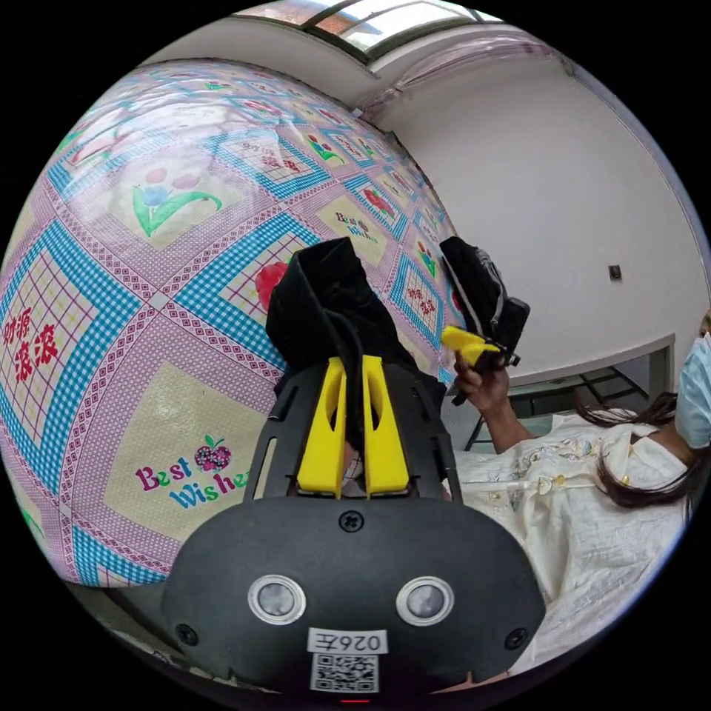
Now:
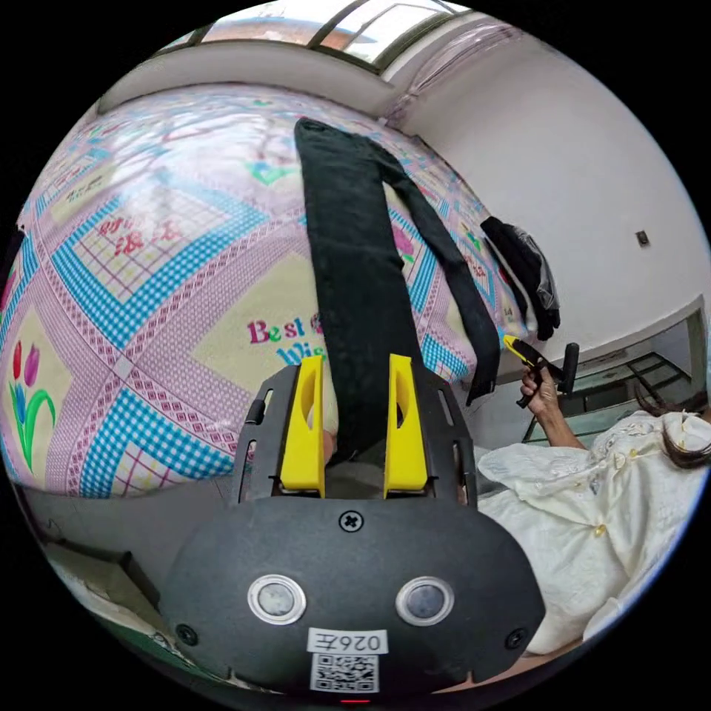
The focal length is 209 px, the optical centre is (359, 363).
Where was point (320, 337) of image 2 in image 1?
[207, 472]
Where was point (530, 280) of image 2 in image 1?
[486, 310]
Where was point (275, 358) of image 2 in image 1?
[168, 499]
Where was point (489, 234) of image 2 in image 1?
[448, 256]
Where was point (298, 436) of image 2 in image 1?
moved
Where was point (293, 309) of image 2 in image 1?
[174, 444]
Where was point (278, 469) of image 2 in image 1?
on the gripper
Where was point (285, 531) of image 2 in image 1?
on the gripper
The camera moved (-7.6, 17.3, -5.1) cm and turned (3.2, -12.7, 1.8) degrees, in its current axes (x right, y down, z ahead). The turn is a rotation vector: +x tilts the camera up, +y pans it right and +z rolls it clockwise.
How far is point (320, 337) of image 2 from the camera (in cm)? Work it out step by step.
Match in image 1: (207, 472)
Lens distortion: too large to triangulate
Depth ≈ 25.9 cm
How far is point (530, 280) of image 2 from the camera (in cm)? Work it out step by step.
Match in image 1: (486, 310)
Lens distortion: too large to triangulate
Depth ≈ 73.1 cm
